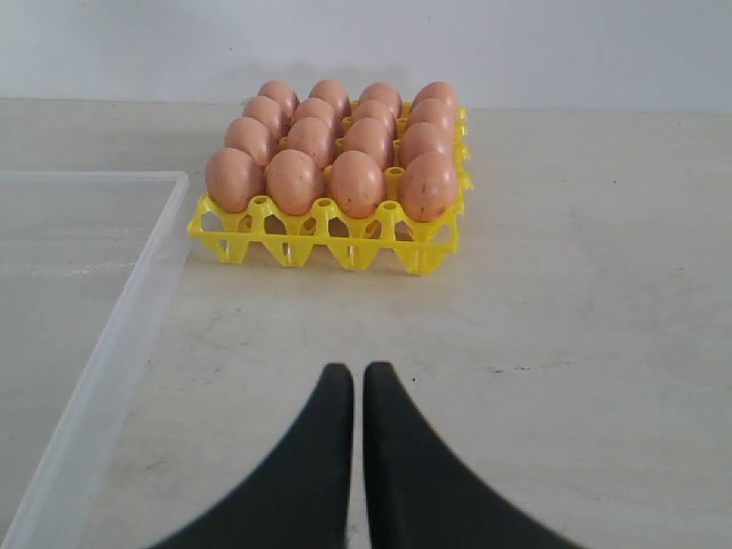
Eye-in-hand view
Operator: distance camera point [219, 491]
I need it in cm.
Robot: 29.0 cm from the camera.
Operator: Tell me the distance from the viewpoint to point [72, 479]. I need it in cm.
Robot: About 26.5 cm.
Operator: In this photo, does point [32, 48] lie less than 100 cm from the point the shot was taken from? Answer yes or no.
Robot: Yes
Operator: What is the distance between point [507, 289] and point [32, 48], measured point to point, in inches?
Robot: I get 24.8 in.
